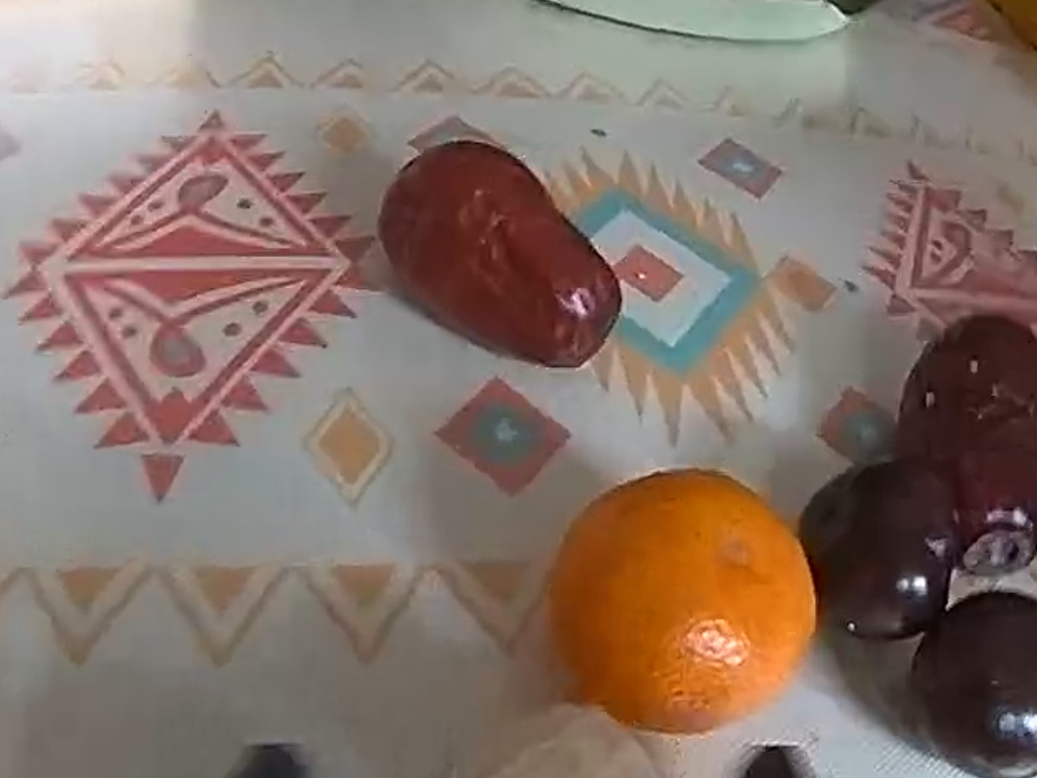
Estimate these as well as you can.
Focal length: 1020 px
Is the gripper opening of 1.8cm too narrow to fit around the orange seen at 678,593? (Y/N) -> Y
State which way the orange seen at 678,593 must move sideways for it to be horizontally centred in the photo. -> left
